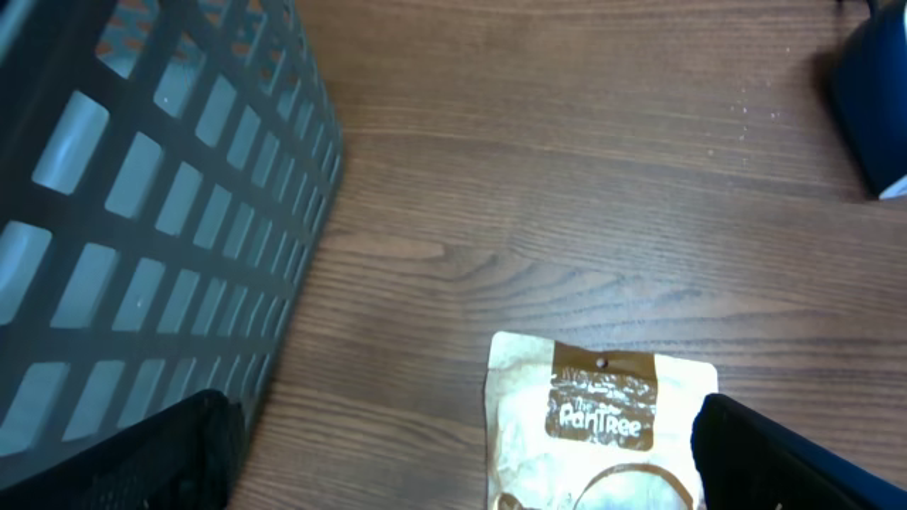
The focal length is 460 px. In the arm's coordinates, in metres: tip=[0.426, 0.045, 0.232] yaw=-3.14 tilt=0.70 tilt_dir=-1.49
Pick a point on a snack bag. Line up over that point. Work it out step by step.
Snack bag: pixel (590, 411)
Going straight down, the gripper lands at: (473, 385)
Gap right in the picture ~ 0.080 m
Gap up in the picture ~ -0.017 m
Picture right, in the arm's axes = (cos(yaw), sin(yaw)) = (cos(-3.14), sin(-3.14)) = (-1.000, -0.002)
Picture up, in the arm's axes = (-sin(yaw), cos(yaw)) = (0.002, -1.000)
Move = gap right * picture right + gap up * picture up = 0.080 * (-1.000, -0.002) + (-0.017) * (0.002, -1.000) = (-0.080, 0.017) m
New position = tip + move = (0.426, 0.045) + (-0.080, 0.017) = (0.346, 0.062) m
Distance to move = sqrt((-0.080)**2 + 0.017**2) = 0.082 m
Lined up to begin with (within 0.02 m)? 0.082 >= 0.02, so no
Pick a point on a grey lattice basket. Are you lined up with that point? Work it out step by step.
Grey lattice basket: pixel (172, 143)
Going straight down, the gripper lands at: (473, 385)
Gap right in the picture ~ -0.104 m
Gap up in the picture ~ 0.087 m
Picture right, in the arm's axes = (cos(yaw), sin(yaw)) = (cos(-3.14), sin(-3.14)) = (-1.000, -0.002)
Picture up, in the arm's axes = (-sin(yaw), cos(yaw)) = (0.002, -1.000)
Move = gap right * picture right + gap up * picture up = -0.104 * (-1.000, -0.002) + 0.087 * (0.002, -1.000) = (0.104, -0.087) m
New position = tip + move = (0.426, 0.045) + (0.104, -0.087) = (0.530, -0.042) m
Distance to move = sqrt(0.104**2 + (-0.087)**2) = 0.136 m
Lined up (within 0.02 m)? 0.136 >= 0.02, so no
